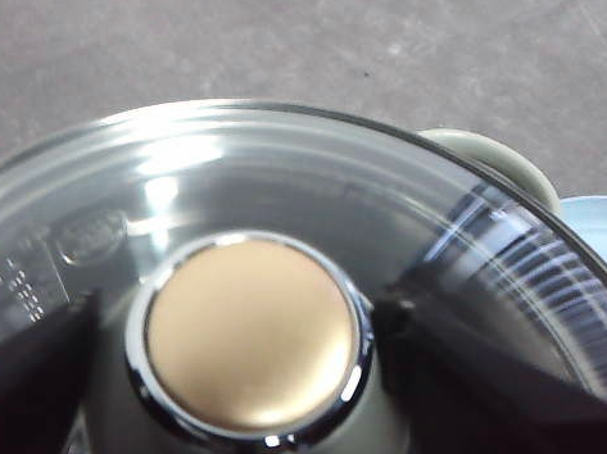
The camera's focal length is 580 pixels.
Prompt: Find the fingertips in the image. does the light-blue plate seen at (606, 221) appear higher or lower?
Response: Higher

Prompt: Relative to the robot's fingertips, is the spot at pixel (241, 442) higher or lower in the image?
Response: Lower

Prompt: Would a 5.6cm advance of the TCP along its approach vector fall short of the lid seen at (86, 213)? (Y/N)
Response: Y

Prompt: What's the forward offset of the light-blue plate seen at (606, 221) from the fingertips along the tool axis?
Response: 20.8cm

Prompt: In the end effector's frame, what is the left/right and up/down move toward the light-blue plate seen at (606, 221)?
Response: Right 21.1cm / down 6.6cm

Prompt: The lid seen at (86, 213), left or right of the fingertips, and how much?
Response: Left 5.6cm

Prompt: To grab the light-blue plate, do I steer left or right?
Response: Right

